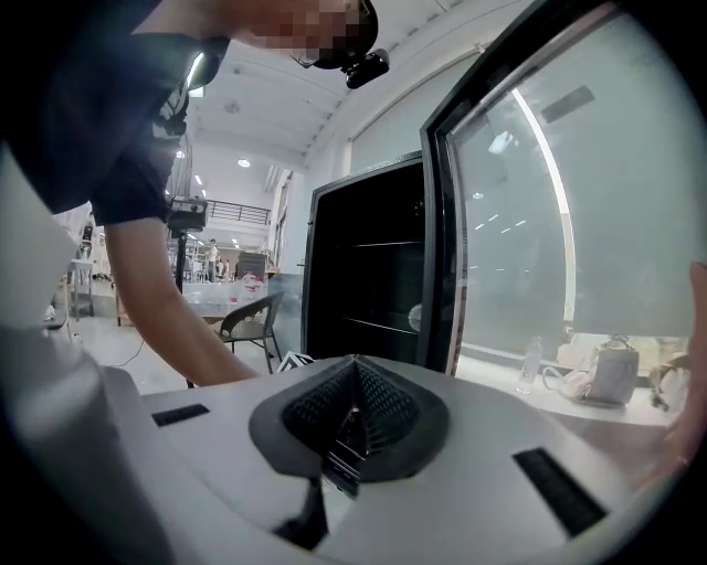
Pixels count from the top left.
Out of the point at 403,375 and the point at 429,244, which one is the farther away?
the point at 429,244
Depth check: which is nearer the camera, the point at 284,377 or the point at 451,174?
the point at 284,377
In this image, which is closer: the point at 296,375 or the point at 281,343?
the point at 296,375
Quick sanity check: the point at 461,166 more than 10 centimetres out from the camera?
yes
